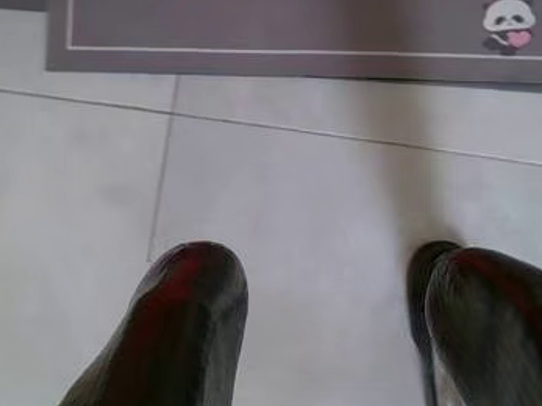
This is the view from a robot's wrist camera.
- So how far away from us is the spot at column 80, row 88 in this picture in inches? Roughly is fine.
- 27 in.
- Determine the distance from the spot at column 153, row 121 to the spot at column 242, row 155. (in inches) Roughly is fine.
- 4 in.
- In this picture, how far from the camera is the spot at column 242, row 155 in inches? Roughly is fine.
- 26 in.
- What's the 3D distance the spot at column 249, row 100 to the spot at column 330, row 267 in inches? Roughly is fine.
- 7 in.
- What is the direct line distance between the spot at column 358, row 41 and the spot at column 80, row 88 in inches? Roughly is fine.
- 12 in.
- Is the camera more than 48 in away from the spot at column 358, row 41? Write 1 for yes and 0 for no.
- 0
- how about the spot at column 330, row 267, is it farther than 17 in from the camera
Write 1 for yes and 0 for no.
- 1
